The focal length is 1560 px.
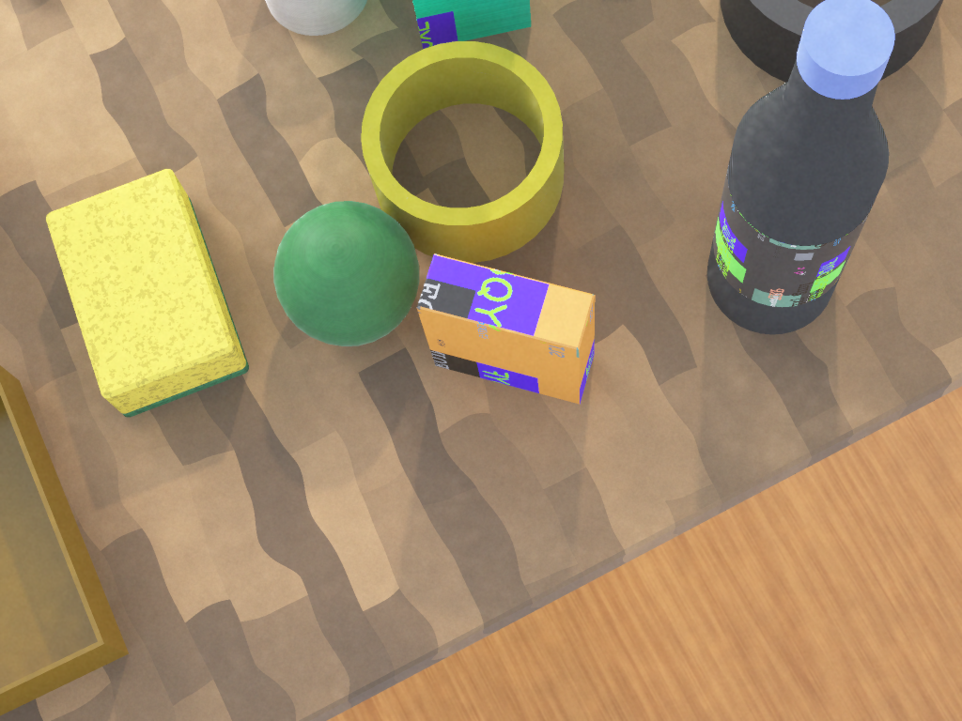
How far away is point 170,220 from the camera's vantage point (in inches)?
28.60

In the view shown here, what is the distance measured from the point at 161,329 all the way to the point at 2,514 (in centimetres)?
11.6

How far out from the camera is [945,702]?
5.144 ft

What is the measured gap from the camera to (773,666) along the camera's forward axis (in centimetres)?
158.9

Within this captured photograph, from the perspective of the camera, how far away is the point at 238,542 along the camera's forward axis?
71.8 centimetres

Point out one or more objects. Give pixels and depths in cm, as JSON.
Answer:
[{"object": "box", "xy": [508, 328], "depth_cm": 64.9}, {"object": "ball", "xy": [347, 273], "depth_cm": 68.4}]

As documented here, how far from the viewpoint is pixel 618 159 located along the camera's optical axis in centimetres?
76.1

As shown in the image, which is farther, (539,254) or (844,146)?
(539,254)

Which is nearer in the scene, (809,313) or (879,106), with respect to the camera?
(809,313)

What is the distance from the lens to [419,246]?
746 mm

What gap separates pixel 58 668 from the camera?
2.208 ft

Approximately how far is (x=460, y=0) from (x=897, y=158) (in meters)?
0.223

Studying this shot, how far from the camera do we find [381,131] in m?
0.728

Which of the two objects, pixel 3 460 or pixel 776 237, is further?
pixel 3 460

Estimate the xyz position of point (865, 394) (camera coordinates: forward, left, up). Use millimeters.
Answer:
(719, -177, -16)

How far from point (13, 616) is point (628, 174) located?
1.165 ft

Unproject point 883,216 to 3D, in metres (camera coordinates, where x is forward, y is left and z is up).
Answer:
(0.743, -0.192, 0.069)

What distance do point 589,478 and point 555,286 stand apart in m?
0.107
